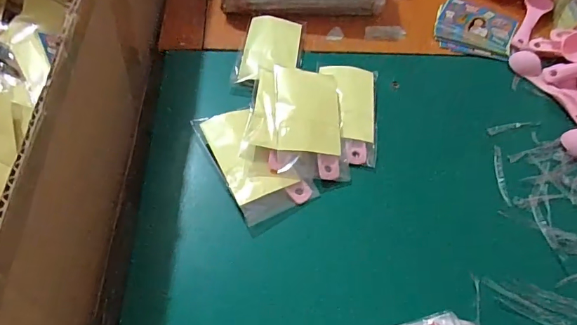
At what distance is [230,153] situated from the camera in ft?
1.20

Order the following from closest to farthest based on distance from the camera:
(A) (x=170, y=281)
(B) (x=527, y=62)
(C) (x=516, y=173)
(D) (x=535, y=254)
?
(A) (x=170, y=281)
(D) (x=535, y=254)
(C) (x=516, y=173)
(B) (x=527, y=62)

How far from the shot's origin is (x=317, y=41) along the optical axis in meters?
0.47

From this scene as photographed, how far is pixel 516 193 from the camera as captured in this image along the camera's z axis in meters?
0.38

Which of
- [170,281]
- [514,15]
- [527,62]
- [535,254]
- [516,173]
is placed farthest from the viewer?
[514,15]

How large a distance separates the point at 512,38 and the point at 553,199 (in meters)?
0.23

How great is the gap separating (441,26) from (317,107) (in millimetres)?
229

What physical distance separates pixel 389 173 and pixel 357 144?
1.60 inches

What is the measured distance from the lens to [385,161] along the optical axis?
386mm

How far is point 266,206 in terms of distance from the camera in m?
0.35

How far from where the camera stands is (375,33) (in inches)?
19.32

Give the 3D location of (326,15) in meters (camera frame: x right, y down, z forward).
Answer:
(0.047, -0.180, 0.493)

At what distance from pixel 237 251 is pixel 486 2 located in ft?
1.51

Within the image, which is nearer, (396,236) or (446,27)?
(396,236)

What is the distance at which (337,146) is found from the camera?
1.239ft

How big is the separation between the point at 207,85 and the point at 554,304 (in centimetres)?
37.1

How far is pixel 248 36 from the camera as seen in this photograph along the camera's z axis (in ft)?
1.50

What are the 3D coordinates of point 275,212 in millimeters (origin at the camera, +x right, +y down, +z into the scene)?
(-11, 43, 350)

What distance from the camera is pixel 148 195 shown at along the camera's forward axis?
354mm

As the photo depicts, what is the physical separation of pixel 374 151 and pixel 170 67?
237 mm

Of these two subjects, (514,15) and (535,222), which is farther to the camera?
(514,15)

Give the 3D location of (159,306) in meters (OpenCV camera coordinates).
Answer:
(-0.096, 0.107, 0.303)

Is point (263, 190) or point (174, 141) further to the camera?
point (174, 141)
